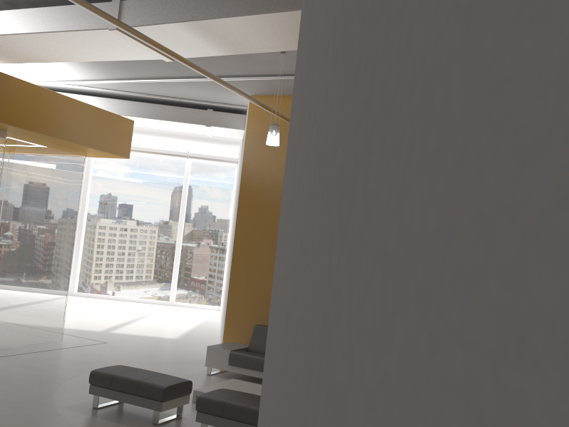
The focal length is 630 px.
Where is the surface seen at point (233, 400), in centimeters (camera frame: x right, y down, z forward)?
(-51, 185, 630)

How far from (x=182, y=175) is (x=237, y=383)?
1103 cm

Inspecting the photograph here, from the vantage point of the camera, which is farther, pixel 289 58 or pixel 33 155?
pixel 33 155

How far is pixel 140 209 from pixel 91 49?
37.5 feet

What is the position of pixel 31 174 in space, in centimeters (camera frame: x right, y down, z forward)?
(-400, -62, 988)

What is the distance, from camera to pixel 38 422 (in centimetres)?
625

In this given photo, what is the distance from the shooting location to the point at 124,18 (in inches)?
250

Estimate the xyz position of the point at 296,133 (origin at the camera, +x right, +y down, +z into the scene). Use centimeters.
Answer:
(4, -28, 225)

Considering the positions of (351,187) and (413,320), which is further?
(351,187)

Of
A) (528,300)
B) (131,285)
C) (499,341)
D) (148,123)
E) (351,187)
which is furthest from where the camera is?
(131,285)

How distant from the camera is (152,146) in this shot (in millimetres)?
17989

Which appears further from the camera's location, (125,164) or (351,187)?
(125,164)

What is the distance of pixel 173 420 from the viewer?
685 centimetres

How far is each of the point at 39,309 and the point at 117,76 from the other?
4017 millimetres

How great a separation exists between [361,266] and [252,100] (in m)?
7.07

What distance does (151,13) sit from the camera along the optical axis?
6.21 metres

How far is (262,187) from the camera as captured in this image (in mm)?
10438

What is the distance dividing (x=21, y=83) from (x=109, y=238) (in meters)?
9.72

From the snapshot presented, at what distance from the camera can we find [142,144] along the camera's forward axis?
17772mm

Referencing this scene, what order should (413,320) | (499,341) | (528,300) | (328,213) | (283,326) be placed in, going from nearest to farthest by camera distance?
(528,300), (499,341), (413,320), (328,213), (283,326)

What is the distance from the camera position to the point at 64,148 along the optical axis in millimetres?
10497

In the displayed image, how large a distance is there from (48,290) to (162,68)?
413 centimetres

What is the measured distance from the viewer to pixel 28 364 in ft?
28.6
